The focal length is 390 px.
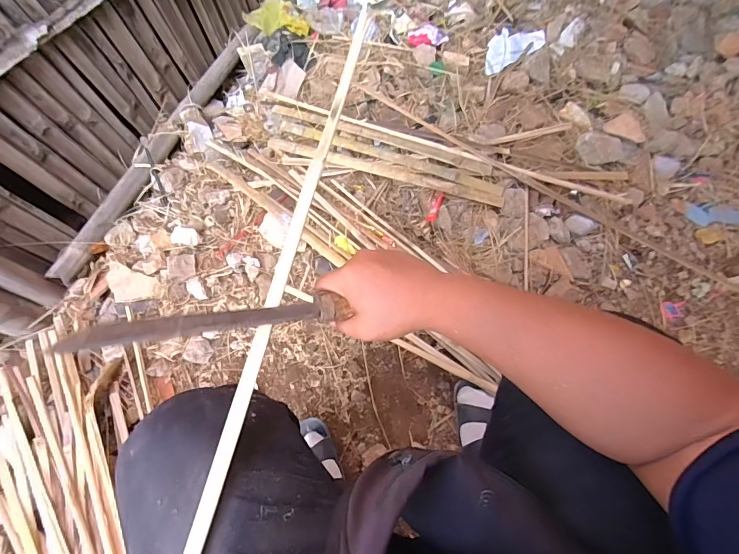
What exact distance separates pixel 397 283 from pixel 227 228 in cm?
66.0

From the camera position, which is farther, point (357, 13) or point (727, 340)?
point (357, 13)

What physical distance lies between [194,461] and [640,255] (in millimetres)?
908

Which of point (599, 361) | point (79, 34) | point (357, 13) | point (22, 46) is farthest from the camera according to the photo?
point (357, 13)

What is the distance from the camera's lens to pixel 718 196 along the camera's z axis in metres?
0.88

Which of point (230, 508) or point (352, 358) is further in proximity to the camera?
point (352, 358)

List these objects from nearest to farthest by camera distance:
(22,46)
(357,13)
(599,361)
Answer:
(599,361)
(22,46)
(357,13)

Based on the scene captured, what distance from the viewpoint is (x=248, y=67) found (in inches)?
42.77

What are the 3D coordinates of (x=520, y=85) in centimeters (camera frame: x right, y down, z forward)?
(38.1, -48.3, 99.4)

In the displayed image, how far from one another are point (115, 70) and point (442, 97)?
0.75 m

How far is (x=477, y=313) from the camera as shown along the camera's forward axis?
32.6 cm

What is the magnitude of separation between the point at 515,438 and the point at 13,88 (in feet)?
3.11

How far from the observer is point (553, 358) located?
0.30 m

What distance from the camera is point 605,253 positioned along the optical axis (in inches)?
33.09

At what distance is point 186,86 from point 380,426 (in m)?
0.94

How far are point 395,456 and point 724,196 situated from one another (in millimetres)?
982

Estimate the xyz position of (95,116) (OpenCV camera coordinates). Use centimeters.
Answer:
(-57.4, -33.6, 82.7)

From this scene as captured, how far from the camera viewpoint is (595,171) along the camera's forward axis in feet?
2.99

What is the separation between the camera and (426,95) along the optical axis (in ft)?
3.35

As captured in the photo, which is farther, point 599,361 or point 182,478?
point 182,478

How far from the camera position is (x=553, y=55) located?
1046 millimetres

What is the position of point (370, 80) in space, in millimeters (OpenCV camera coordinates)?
(3, -515, 1034)

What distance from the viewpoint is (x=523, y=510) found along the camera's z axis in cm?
31.2
